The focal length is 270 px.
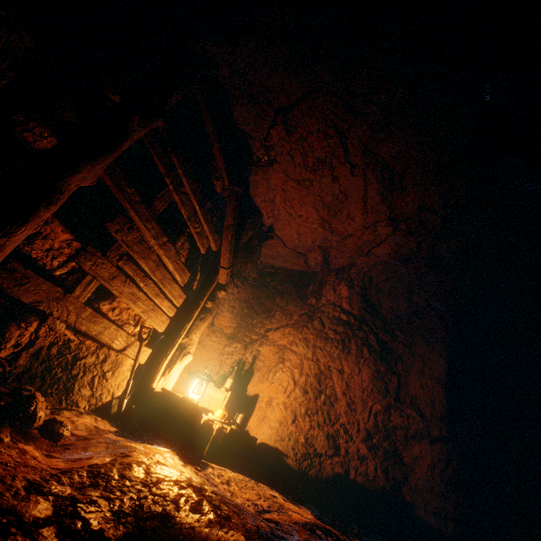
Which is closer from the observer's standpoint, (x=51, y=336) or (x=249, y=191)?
(x=51, y=336)

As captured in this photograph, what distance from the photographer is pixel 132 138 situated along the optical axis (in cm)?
267

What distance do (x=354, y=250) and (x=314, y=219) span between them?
3.91ft

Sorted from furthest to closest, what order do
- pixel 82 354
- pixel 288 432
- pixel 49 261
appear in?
1. pixel 288 432
2. pixel 82 354
3. pixel 49 261

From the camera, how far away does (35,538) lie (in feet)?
3.91

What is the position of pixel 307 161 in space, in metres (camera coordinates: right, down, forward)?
(0.60, -1.78, 4.41)

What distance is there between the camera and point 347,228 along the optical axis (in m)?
5.36

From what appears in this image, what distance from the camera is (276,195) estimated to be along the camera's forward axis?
17.9ft

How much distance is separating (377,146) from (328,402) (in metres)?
4.75

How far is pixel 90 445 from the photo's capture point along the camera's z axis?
2338 millimetres

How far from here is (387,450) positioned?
203 inches

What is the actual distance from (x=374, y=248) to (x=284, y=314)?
109 inches

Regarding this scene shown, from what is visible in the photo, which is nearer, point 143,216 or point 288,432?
point 143,216

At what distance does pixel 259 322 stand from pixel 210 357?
4.69ft

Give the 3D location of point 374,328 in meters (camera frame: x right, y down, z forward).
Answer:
(2.33, 1.30, 6.09)

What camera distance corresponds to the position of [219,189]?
16.3ft

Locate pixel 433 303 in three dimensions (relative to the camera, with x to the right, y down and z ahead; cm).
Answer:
(342, 70, 568)

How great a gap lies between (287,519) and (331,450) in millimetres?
2857

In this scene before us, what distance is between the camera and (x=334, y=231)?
5.57m

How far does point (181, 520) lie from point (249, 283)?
5834mm

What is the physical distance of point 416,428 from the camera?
205 inches

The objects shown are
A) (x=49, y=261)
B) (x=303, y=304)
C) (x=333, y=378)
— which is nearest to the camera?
(x=49, y=261)

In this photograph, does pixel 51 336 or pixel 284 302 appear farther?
pixel 284 302
